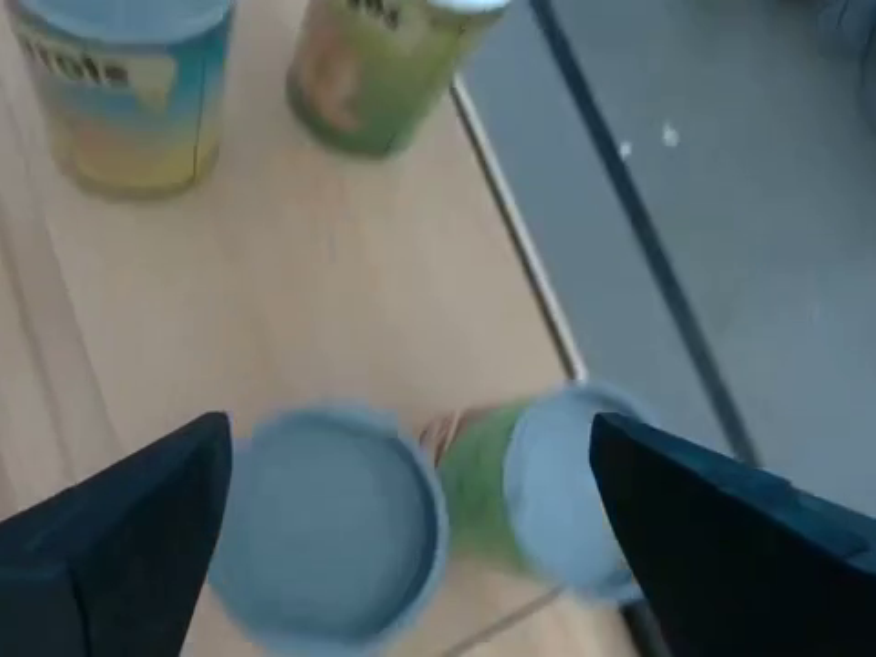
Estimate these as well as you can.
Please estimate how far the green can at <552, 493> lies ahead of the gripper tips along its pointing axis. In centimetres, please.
5.7 cm
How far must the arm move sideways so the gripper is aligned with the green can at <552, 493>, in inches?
right by 1.8 in
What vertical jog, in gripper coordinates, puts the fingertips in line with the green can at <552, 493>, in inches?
down by 2.1 in
